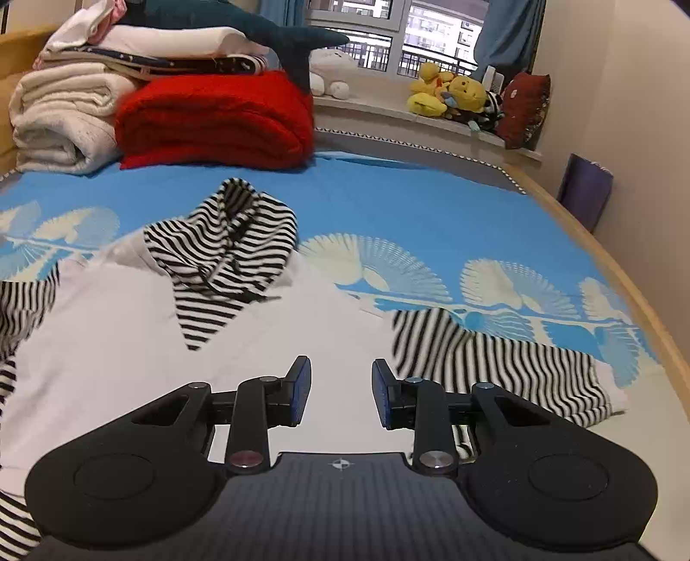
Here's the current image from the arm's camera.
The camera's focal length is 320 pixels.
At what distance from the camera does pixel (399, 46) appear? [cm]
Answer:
Around 165.3 centimeters
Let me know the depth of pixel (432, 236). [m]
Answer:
Around 0.651 meters
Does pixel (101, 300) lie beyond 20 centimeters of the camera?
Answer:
Yes
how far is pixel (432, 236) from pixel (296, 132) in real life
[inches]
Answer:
Around 17.5 inches
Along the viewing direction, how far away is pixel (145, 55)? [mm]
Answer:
Around 640 millimeters
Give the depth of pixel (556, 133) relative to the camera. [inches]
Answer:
Around 42.2 inches
